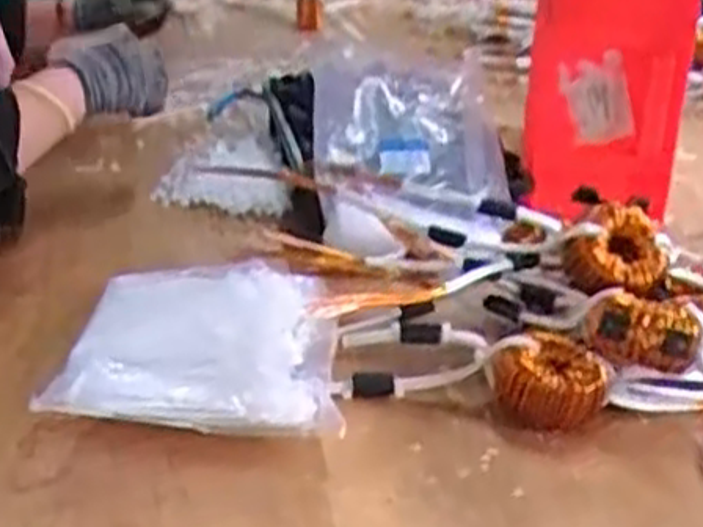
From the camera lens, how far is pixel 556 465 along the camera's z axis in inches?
29.42

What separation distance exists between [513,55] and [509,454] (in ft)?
3.482

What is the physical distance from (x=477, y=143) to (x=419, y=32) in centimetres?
91.2

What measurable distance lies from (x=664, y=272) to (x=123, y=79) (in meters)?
0.533

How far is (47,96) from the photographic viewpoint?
3.589ft

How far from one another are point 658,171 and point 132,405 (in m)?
0.604

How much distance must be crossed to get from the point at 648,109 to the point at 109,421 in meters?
0.589

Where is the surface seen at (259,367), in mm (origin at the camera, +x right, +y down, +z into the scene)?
(-66, 75, 755)

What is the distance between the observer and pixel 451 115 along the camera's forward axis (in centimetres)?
104.4

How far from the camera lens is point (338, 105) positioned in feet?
3.419

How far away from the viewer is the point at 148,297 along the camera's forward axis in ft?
2.829

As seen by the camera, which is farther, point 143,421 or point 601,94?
point 601,94

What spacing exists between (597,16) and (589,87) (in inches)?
2.92

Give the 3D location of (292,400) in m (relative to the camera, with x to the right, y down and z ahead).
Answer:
(-0.041, 0.096, 0.736)

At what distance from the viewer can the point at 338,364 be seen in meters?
0.795

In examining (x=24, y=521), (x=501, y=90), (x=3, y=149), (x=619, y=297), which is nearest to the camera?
(x=24, y=521)

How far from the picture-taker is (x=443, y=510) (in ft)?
2.270

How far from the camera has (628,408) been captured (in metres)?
0.805

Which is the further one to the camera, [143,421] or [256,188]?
[256,188]

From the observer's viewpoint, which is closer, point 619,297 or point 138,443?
point 138,443

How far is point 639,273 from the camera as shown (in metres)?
0.824

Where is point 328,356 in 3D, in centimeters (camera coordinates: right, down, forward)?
(-1.7, 6.8, 76.6)

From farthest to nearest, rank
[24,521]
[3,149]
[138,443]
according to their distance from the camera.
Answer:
[3,149]
[138,443]
[24,521]
